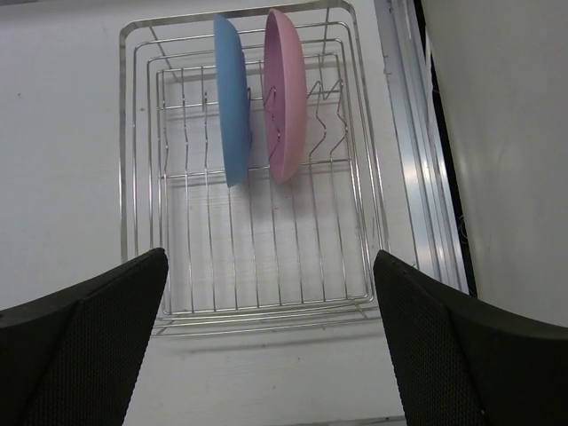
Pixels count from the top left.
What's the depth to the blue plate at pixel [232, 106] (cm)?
Roughly 34.2 centimeters.
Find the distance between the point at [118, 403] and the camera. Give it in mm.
Roughly 106 millimeters.
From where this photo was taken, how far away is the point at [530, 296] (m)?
Roughly 0.406 meters.
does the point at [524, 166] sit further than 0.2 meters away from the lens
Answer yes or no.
Yes.
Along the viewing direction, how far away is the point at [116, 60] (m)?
Roughly 0.560 meters.
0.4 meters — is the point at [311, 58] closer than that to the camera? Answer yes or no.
No.
